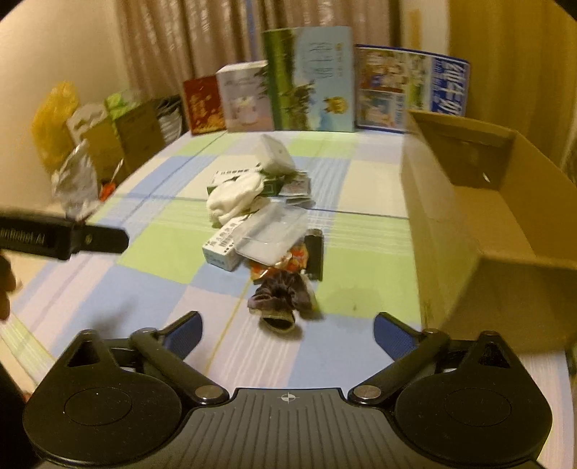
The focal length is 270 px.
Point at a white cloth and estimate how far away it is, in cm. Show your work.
Location: (231, 197)
Endpoints: (208, 213), (262, 177)
Size in the image = √((262 - 208)² + (213 - 177)²) = 65 px
Real size ≈ 8.9 cm
Depth = focal length · real size / size in the image = 270 · 8.9 / 65 = 37.0 cm
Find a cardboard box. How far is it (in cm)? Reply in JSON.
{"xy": [491, 209], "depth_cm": 35.0}
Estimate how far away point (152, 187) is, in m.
0.502
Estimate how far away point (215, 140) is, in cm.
65.2
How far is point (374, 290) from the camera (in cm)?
27.4
